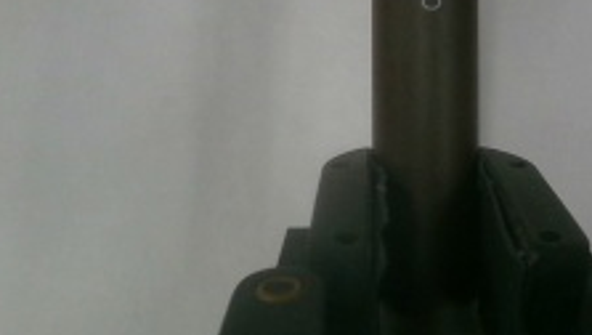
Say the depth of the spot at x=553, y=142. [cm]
Around 16.8 cm.
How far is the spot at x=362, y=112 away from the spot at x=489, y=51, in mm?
Straight line: 44 mm.
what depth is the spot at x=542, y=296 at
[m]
Close to 0.070 m.
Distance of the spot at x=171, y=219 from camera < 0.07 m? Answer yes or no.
No
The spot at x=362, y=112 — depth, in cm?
Maybe 17.5 cm.
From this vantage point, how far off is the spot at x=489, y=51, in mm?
Roughly 172 mm from the viewpoint.
